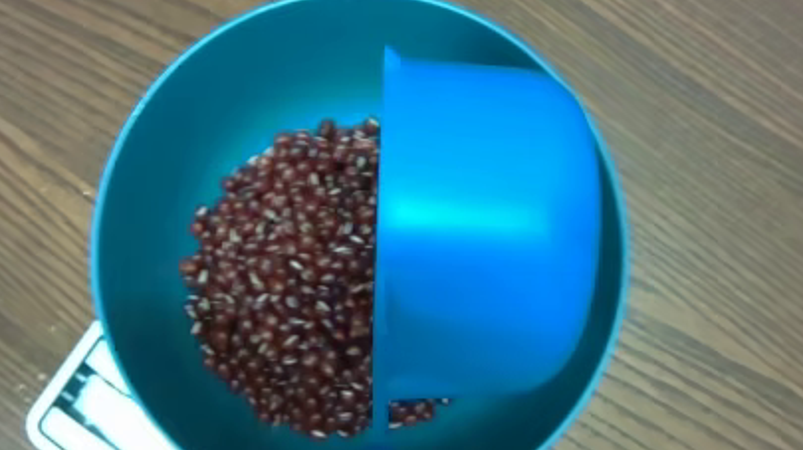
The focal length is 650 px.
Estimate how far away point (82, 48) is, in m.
0.301
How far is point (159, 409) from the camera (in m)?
0.202
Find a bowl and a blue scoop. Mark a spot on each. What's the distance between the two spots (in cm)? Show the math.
Bowl: pixel (284, 70), depth: about 22.7 cm
Blue scoop: pixel (490, 197), depth: about 12.7 cm
Gap in the image plane: about 8.7 cm
Depth gap = 22.7 - 12.7 = 10.0 cm
Total distance = sqrt(gap in the image plane^2 + depth gap^2) = sqrt(8.7^2 + 10.0^2) = 13.3 cm
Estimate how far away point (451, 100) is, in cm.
13.3
